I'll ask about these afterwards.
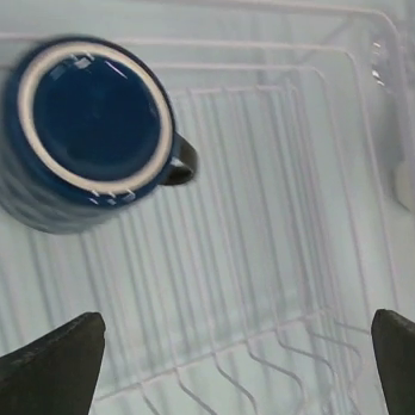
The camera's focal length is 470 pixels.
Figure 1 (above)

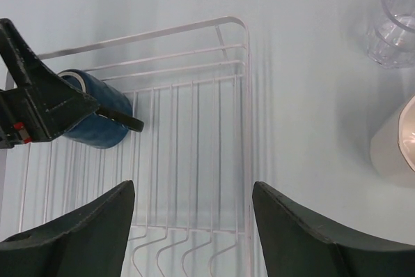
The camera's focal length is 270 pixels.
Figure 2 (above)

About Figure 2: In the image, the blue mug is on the left.
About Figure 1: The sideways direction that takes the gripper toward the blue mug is left.
